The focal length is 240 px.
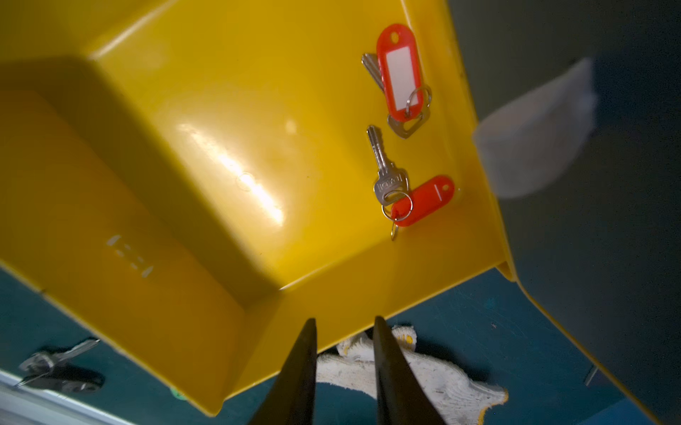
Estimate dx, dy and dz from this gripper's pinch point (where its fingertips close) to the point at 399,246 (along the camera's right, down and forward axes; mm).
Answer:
(41, -23, 73)

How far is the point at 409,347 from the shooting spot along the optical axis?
232 millimetres

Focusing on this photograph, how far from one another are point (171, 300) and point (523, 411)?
17.39 inches

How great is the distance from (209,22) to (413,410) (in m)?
0.171

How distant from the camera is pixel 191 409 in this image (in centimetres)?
22.7

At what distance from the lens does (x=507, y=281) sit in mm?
225

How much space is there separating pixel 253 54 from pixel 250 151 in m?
0.050

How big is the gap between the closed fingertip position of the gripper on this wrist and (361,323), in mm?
42

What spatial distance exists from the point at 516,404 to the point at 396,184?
352 millimetres

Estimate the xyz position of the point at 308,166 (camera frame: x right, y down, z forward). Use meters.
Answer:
(-0.021, -0.023, 0.157)

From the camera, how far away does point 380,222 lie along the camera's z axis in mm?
179

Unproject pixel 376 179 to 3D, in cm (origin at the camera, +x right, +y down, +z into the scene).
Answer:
(2.5, -1.6, 16.6)

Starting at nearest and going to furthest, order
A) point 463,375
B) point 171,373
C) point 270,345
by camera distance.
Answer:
point 171,373
point 270,345
point 463,375

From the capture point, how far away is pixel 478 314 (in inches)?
9.29

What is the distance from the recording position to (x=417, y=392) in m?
0.063

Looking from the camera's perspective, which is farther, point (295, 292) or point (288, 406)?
point (295, 292)

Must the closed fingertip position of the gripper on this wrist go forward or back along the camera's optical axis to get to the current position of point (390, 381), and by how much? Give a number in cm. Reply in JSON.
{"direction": "back", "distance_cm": 2.6}

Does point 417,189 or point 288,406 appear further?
point 417,189

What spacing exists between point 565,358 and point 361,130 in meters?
0.365

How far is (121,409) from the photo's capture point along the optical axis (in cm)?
21.4

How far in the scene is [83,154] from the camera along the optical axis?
13.1cm

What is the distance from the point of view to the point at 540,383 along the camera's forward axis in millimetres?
301

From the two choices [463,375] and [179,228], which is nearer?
[179,228]

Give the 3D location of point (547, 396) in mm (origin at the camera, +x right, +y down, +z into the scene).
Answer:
(274, 239, 316)

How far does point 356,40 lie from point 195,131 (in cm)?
10.5

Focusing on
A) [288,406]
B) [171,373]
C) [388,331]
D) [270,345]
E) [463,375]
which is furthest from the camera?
[463,375]

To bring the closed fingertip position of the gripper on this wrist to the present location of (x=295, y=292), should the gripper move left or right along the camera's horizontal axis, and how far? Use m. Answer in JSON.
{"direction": "left", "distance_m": 0.034}
